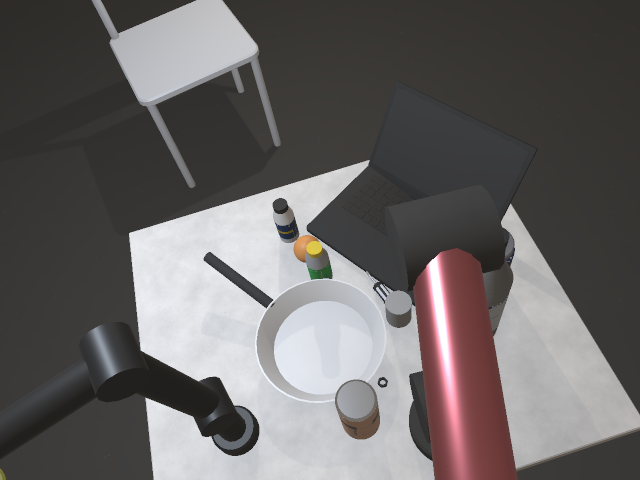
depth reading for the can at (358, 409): 85 centimeters
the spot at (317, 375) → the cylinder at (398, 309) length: 19 centimeters
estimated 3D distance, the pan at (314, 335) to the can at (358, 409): 23 centimeters
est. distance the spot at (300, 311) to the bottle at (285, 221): 18 centimeters
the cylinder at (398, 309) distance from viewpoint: 100 centimeters
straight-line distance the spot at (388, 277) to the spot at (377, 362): 19 centimeters
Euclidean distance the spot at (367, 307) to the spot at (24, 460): 129 centimeters
